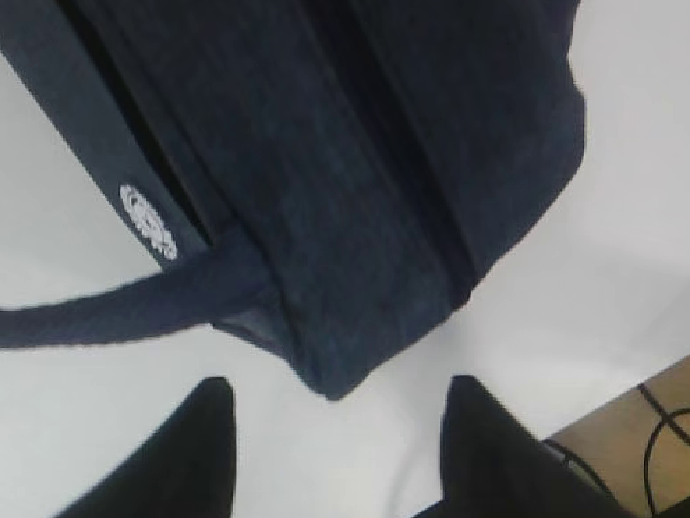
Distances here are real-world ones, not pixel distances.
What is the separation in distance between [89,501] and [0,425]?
284 mm

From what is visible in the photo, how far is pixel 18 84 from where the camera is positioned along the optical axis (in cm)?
30.4

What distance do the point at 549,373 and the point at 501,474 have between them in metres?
0.34

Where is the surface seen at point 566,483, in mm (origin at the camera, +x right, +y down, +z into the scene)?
(27, 27, 86)

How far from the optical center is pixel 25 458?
32.9 cm

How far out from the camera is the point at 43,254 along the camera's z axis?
31.8 centimetres

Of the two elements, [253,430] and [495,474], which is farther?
[253,430]

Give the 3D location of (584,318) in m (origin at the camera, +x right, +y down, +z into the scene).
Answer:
(0.141, 0.035, 0.411)

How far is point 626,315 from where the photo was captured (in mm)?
420

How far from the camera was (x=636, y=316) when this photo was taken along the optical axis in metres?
0.42

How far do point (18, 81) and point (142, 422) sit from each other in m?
0.17

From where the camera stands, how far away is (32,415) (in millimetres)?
327

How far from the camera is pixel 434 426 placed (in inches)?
15.45

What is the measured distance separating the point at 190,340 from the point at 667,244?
0.939 feet

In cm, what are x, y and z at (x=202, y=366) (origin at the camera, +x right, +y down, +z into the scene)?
(-7.2, 5.5, 34.7)

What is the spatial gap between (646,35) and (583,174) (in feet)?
0.28

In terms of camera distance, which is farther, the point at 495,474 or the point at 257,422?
the point at 257,422

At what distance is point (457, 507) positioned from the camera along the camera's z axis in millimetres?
110

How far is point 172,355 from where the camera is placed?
34.2 centimetres

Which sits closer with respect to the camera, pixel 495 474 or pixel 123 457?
pixel 495 474
